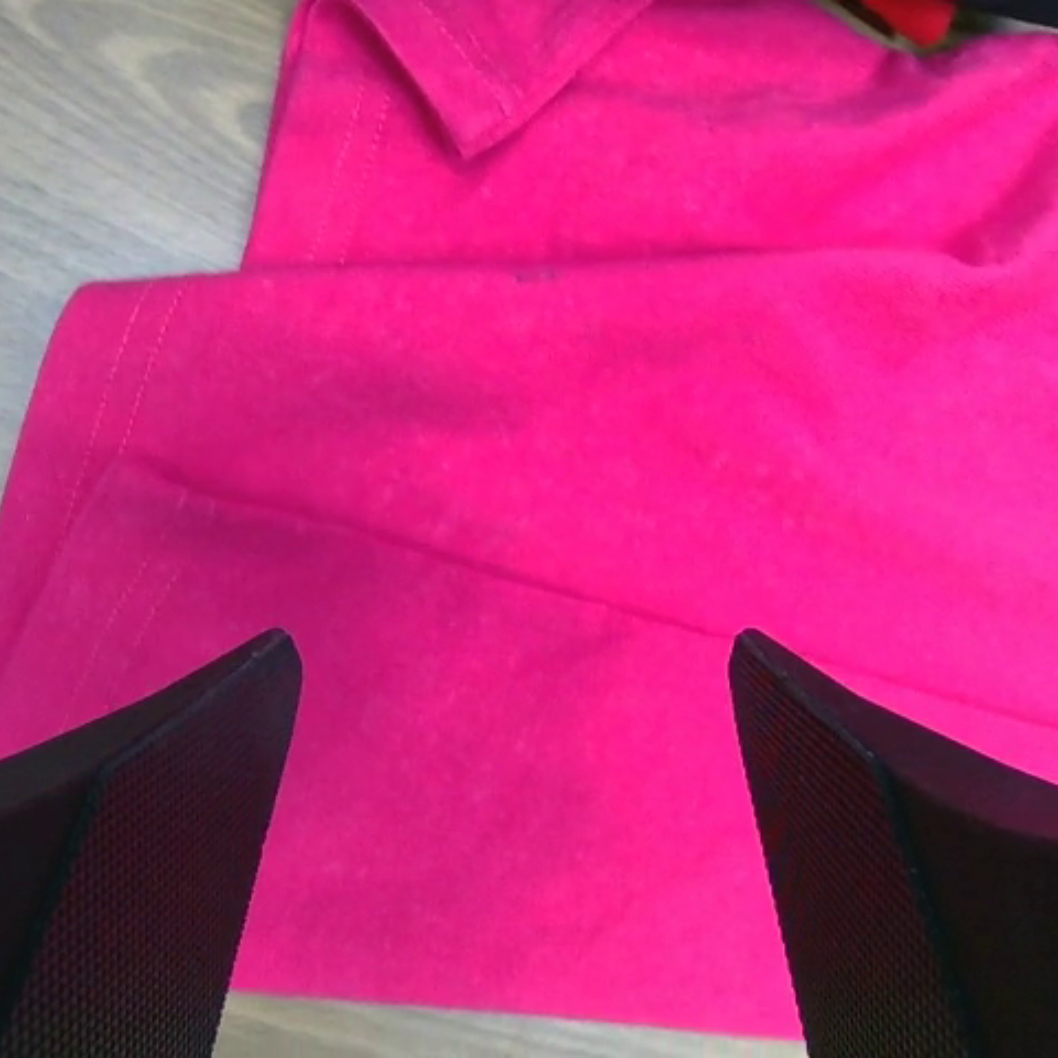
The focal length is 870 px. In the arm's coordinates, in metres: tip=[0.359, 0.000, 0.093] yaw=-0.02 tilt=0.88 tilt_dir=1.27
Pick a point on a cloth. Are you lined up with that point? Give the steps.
Cloth: pixel (640, 331)
Spot straight below the gripper: (427, 603)
Error right in the picture ≈ 0.051 m
Error up in the picture ≈ 0.067 m
Picture right, in the arm's axes = (cos(yaw), sin(yaw)) = (cos(-0.02), sin(-0.02)) = (1.000, -0.020)
Picture up, in the arm's axes = (-sin(yaw), cos(yaw)) = (0.020, 1.000)
Move = error right × picture right + error up × picture up = 0.051 × (1.000, -0.020) + 0.067 × (0.020, 1.000) = (0.052, 0.066) m
Goal = tip + move = (0.359, 0.000) + (0.052, 0.066) = (0.411, 0.066) m
Length of the move = √(0.052² + 0.066²) = 0.084 m
Lined up (within 0.02 m)? 0.084 ≥ 0.02, so no
